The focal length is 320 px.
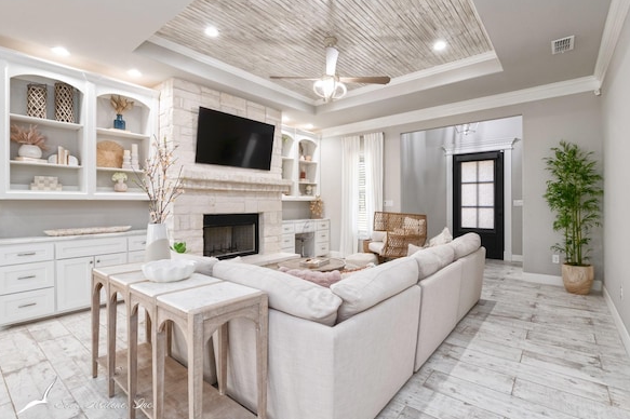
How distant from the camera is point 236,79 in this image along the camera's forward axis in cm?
446

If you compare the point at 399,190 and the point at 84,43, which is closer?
the point at 84,43

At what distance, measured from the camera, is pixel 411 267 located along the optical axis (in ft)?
6.65

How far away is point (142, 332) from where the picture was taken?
9.52ft

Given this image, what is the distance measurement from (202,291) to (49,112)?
138 inches

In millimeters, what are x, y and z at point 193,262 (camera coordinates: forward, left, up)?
(1871, 701, -310)

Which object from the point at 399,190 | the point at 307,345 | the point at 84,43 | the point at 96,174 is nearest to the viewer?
the point at 307,345

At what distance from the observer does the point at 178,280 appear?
1.75 m

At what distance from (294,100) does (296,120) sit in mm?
872

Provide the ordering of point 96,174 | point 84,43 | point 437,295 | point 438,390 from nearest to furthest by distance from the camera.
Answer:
1. point 438,390
2. point 437,295
3. point 84,43
4. point 96,174

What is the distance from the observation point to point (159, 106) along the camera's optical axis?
14.1 feet

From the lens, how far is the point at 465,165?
694 centimetres

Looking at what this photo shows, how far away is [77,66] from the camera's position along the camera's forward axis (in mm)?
3771

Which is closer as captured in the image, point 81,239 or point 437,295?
point 437,295

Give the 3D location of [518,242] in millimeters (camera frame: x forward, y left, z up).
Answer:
(6354, -4123, -665)

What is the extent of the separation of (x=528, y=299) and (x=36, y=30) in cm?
584

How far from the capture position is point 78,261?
3405 millimetres

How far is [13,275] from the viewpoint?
9.97 ft

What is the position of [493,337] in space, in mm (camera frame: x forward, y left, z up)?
(2720, -1544, -1104)

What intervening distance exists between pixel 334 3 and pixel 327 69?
0.59 meters

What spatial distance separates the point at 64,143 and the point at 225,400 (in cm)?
362

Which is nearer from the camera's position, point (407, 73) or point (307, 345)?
point (307, 345)

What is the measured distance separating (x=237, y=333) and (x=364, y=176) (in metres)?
4.98
